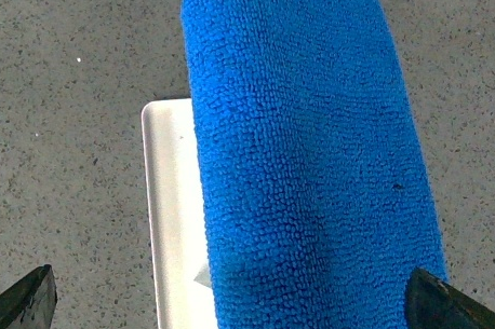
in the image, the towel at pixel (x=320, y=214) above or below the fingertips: above
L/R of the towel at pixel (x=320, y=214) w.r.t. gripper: right
